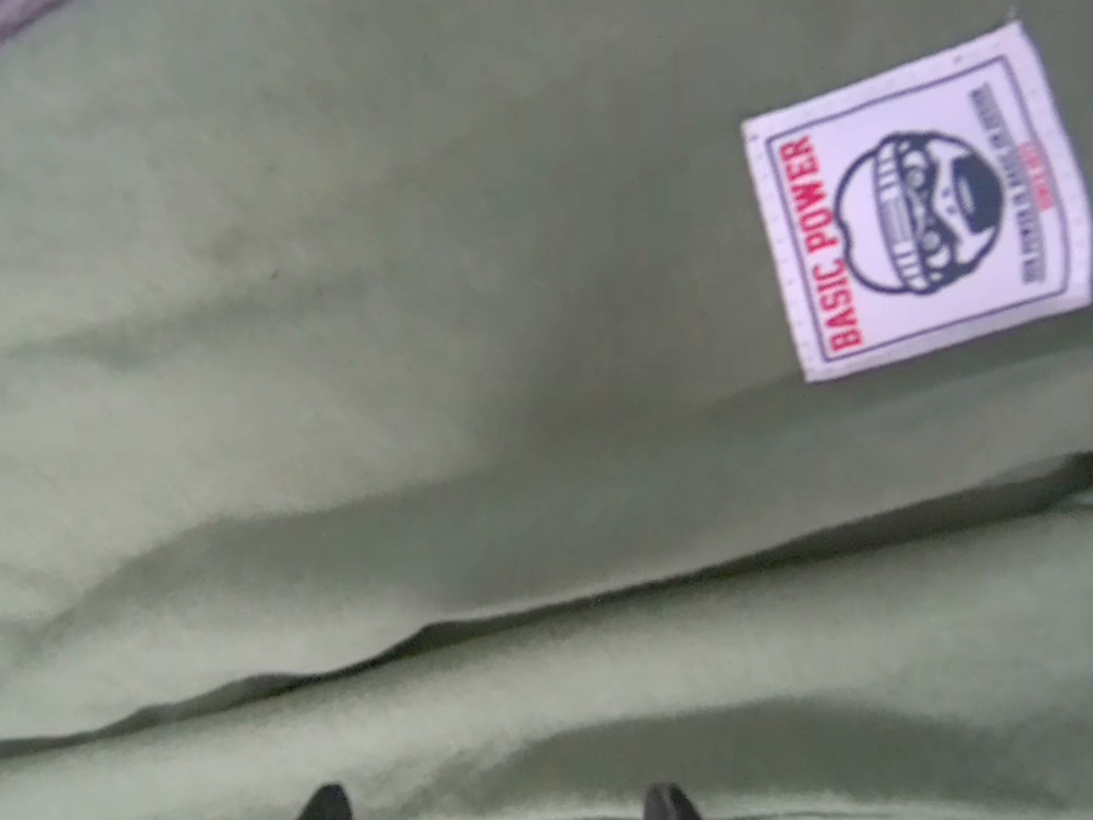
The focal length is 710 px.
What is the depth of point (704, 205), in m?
0.117
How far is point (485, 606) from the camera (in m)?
0.142
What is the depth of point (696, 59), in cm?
11.3
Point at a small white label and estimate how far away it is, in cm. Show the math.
Pixel: (923, 202)
Edges: (884, 73), (962, 340)
Size in the image = sqrt((962 - 884)^2 + (340 - 73)^2) = 278 px
True size: about 4.1 cm
Depth = focal length * true size / size in the image = 710 * 4.1 / 278 = 10.5 cm
